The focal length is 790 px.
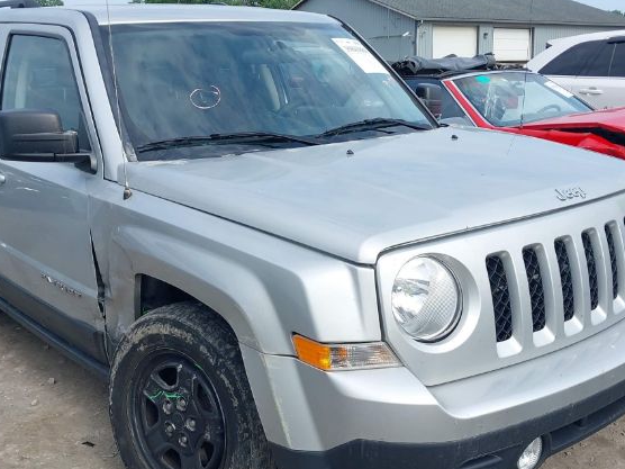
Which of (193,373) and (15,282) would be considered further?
(15,282)

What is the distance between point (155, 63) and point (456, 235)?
1615mm

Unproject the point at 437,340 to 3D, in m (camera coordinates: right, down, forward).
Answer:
(0.36, 0.30, 2.28)

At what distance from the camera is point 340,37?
13.5ft

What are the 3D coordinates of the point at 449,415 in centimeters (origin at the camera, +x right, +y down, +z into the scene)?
(37, 49, 216)

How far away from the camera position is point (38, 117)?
294 cm

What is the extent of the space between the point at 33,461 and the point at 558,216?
96.1 inches

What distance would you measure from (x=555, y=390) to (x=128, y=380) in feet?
5.03

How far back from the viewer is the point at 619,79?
875 centimetres

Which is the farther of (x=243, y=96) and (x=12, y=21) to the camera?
(x=12, y=21)

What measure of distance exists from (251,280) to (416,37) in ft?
107

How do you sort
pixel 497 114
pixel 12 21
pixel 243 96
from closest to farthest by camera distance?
pixel 243 96 → pixel 12 21 → pixel 497 114

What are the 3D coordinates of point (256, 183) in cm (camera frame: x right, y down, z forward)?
(-19, -17, 269)

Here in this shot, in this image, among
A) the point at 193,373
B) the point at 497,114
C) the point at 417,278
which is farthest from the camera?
the point at 497,114

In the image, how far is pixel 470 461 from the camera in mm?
2291

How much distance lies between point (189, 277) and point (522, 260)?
41.1 inches

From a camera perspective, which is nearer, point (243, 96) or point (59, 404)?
point (243, 96)

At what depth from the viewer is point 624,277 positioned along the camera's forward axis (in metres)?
2.80

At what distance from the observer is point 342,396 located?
7.12 ft

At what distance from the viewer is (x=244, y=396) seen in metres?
2.46

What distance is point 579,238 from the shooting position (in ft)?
8.48

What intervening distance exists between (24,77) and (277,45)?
1235 millimetres

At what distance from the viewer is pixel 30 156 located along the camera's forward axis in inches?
118
